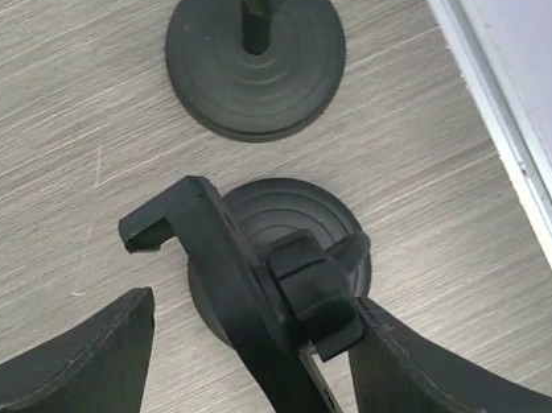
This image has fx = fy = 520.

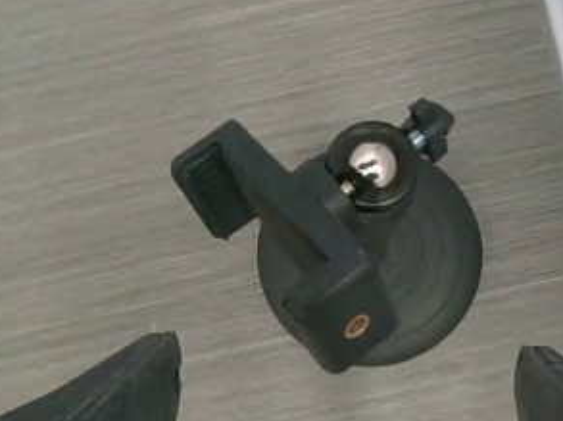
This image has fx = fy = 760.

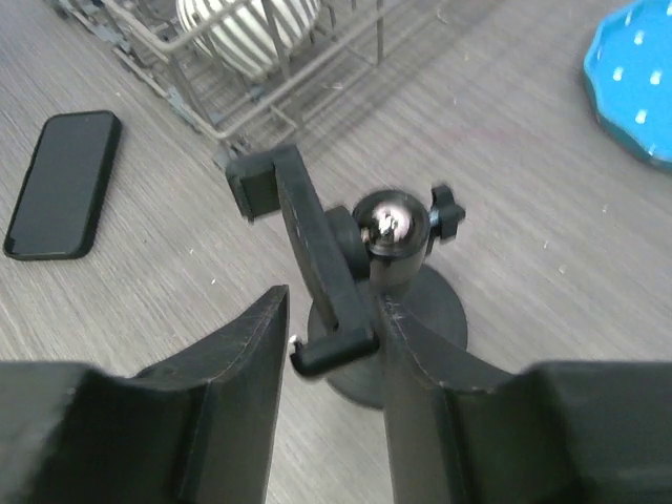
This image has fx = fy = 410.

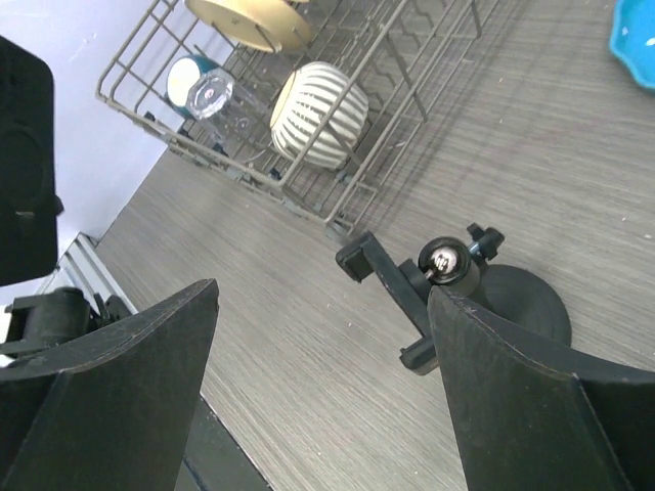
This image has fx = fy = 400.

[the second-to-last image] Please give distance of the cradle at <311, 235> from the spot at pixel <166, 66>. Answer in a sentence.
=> A straight line from the cradle at <311, 235> to the spot at pixel <166, 66> would be 0.162 m long.
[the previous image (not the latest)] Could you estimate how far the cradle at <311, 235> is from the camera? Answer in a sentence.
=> From the lens, the cradle at <311, 235> is about 0.121 m away.
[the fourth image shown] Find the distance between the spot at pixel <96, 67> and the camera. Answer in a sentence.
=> The camera sees the spot at pixel <96, 67> at a depth of 0.636 m.
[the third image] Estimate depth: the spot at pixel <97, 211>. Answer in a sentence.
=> The camera sees the spot at pixel <97, 211> at a depth of 0.358 m.
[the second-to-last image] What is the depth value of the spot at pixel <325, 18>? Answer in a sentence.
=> Measured from the camera, the spot at pixel <325, 18> is 0.423 m away.
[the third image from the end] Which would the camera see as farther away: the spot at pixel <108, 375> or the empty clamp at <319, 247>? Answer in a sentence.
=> Between the spot at pixel <108, 375> and the empty clamp at <319, 247>, the greater distance from the camera belongs to the empty clamp at <319, 247>.
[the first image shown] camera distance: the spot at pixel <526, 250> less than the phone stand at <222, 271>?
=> no
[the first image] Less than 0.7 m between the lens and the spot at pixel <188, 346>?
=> yes
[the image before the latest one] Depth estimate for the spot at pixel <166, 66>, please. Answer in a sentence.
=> The distance between the camera and the spot at pixel <166, 66> comes out to 0.220 m.
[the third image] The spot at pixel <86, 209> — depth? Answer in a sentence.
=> By my estimate, the spot at pixel <86, 209> is 0.351 m from the camera.
